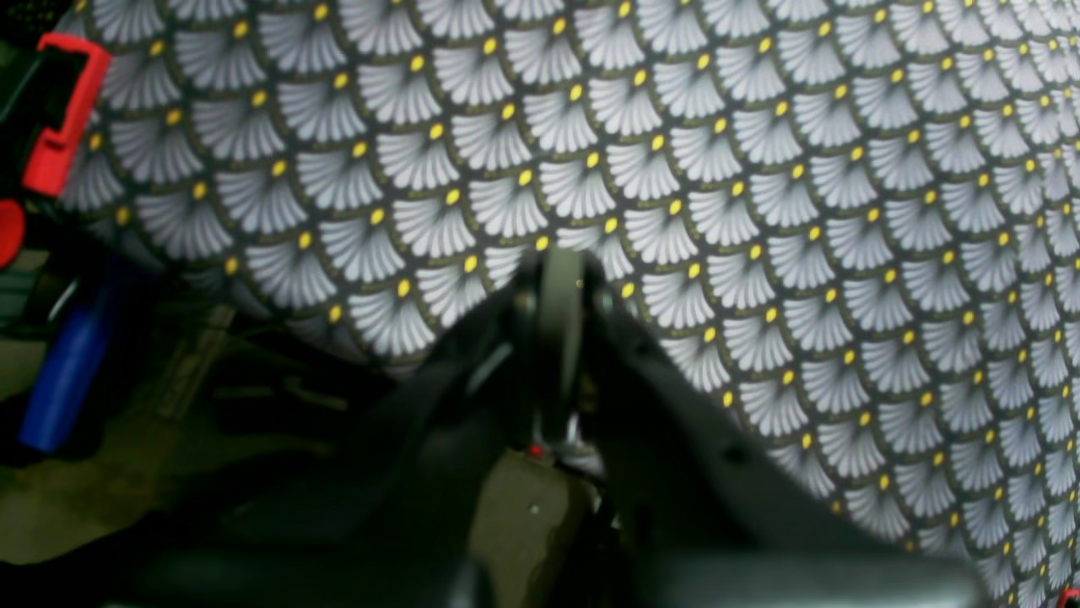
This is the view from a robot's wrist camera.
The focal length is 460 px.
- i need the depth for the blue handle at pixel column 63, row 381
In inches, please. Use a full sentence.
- The distance between the lens and the blue handle at pixel column 63, row 381 is 7.0 in.
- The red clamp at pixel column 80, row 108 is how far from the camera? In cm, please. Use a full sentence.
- The distance from the camera to the red clamp at pixel column 80, row 108 is 15.8 cm.
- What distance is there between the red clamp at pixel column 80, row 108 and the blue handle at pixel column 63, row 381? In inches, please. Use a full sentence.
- The red clamp at pixel column 80, row 108 and the blue handle at pixel column 63, row 381 sit about 4.1 in from each other.
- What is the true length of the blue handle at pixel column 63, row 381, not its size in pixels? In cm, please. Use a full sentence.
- From one end to the other, the blue handle at pixel column 63, row 381 is roughly 7.9 cm.
